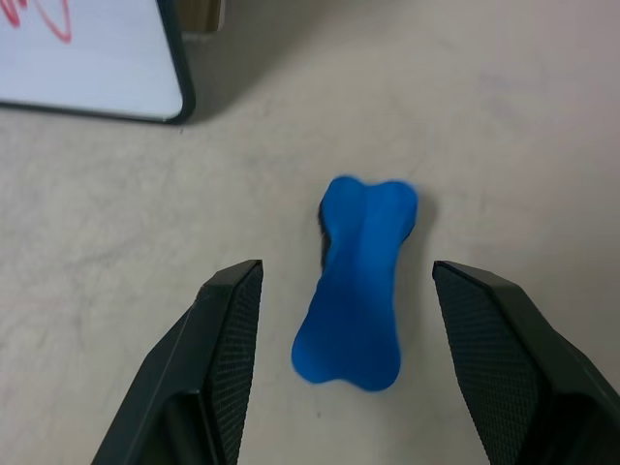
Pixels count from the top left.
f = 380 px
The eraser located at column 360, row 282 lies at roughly 0.129 meters from the camera.
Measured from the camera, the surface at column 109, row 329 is 0.140 meters away.
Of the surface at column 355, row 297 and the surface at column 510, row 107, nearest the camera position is the surface at column 355, row 297.
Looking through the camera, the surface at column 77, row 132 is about 0.164 meters away.
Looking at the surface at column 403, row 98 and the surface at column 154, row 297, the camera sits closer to the surface at column 154, row 297.
